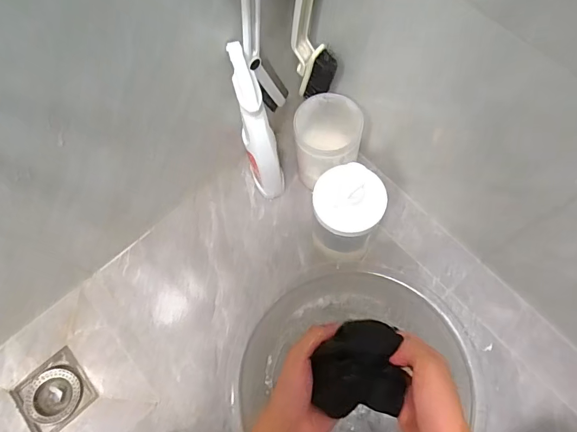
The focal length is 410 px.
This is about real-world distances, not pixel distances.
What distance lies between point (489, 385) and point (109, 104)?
2.029 feet

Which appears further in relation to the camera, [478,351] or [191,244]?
[191,244]

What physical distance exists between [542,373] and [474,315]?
114 mm

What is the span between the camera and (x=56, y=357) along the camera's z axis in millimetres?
633

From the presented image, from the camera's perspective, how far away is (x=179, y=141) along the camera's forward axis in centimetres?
59.4

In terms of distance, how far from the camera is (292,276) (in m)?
0.66

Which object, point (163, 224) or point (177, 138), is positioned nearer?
point (177, 138)

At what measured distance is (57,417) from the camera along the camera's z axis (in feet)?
2.00

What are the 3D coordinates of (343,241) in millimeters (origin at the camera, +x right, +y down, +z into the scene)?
(85, 40, 645)

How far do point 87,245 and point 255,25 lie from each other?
39.9cm

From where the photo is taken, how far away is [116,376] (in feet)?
2.04

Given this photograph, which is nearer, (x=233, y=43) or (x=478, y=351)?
(x=233, y=43)

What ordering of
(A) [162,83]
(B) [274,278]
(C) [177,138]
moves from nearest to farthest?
1. (A) [162,83]
2. (C) [177,138]
3. (B) [274,278]

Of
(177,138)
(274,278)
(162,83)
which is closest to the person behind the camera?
(162,83)

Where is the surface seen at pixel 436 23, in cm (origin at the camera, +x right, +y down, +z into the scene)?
(14.8, -19.3, 41.4)

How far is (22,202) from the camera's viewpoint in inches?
18.62

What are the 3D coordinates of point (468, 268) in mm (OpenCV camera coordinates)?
(276, 81, 637)

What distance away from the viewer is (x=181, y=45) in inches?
18.49

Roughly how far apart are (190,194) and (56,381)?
0.35 m

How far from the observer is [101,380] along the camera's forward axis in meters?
0.62

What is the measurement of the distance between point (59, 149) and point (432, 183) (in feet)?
1.61

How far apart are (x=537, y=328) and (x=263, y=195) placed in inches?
18.27

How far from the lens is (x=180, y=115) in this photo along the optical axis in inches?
21.77
